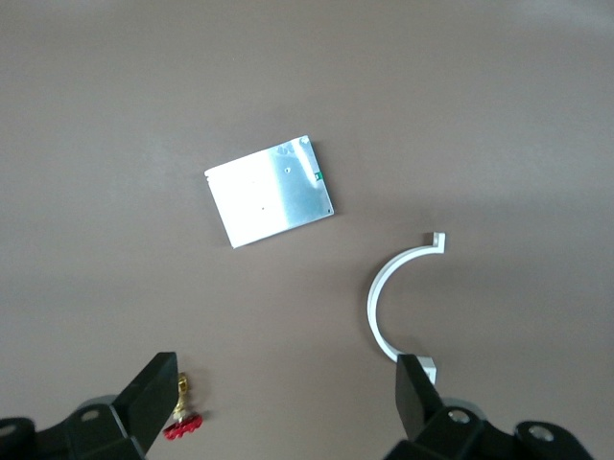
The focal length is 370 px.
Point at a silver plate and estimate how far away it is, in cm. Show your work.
Location: (270, 192)
Opposite edges: (219, 209), (321, 174)
Span in pixels = sqrt((321 - 219)**2 + (209 - 174)**2) = 108 px
Actual span ~ 12.9 cm
Distance = focal length * actual span / span in pixels = 370 * 12.9 / 108 = 44.2 cm
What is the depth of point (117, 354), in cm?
50.4
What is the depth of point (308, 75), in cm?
46.5
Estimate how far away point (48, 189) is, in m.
0.479
